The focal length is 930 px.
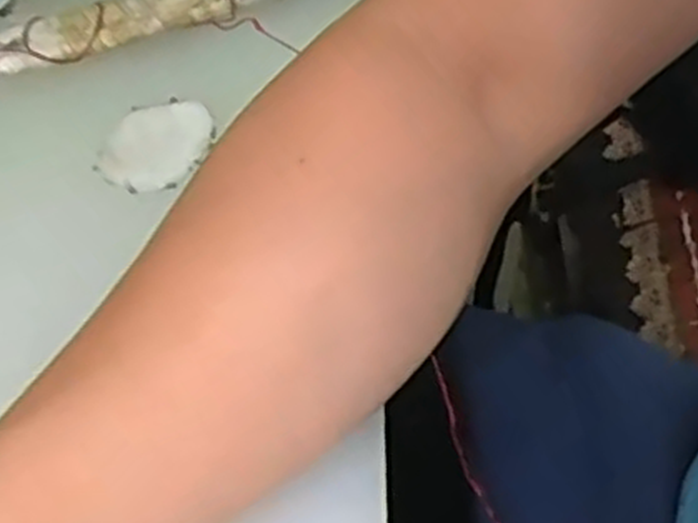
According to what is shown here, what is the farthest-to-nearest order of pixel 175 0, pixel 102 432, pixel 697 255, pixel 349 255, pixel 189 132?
1. pixel 697 255
2. pixel 175 0
3. pixel 189 132
4. pixel 349 255
5. pixel 102 432

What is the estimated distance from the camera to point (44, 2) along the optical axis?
45.3cm

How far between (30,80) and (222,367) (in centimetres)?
21.4

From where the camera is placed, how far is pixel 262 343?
0.255 meters

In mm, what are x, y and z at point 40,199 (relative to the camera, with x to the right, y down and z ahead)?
(-133, -27, 406)

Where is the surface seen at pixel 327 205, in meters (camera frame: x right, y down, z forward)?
(-0.006, -0.016, 0.269)

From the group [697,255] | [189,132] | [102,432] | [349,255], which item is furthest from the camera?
[697,255]

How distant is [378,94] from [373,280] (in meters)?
0.056

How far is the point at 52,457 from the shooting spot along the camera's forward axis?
0.765ft

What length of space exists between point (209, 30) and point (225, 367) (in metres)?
0.217

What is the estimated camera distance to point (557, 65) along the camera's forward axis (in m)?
0.284

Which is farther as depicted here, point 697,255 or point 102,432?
point 697,255

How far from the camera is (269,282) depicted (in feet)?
0.855

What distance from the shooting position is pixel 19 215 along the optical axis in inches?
16.03

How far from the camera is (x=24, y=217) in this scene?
408mm

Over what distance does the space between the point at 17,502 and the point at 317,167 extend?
0.120 metres

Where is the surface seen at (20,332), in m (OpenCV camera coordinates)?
(-0.144, 0.031, 0.414)

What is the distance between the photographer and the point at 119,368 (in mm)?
246

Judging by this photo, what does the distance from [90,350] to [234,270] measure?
4.4 cm

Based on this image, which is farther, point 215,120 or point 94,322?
point 215,120

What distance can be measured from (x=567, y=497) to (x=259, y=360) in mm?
268

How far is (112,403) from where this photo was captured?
240 millimetres
